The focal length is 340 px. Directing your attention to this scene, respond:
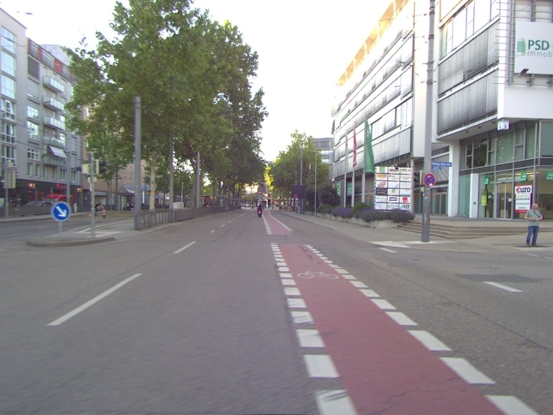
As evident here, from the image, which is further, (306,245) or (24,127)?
(24,127)

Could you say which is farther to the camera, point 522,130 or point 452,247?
point 522,130

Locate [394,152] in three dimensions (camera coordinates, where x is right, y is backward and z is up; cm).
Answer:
(1375, -3963, 611)

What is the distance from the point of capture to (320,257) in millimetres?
9976

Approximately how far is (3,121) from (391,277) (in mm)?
52474

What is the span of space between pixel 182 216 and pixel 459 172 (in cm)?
2436

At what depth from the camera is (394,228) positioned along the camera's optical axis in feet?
68.5

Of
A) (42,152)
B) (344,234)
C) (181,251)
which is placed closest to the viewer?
(181,251)

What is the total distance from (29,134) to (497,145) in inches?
2205

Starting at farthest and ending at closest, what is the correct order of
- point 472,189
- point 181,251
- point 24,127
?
1. point 24,127
2. point 472,189
3. point 181,251

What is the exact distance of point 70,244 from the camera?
1097cm

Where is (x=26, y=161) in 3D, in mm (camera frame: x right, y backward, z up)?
(-34477, -46983, 6096)

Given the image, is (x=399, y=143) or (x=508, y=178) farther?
(x=399, y=143)

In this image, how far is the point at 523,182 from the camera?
23.2 m

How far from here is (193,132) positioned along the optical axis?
1969 centimetres

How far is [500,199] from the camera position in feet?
92.3

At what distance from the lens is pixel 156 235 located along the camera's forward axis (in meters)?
13.7

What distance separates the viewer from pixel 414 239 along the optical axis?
15.5 metres

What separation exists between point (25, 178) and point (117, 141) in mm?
38901

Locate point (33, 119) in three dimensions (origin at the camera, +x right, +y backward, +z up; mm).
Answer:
(-34575, -48634, 12078)

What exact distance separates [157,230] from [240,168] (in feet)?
171

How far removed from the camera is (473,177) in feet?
91.9

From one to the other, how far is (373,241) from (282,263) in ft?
25.7
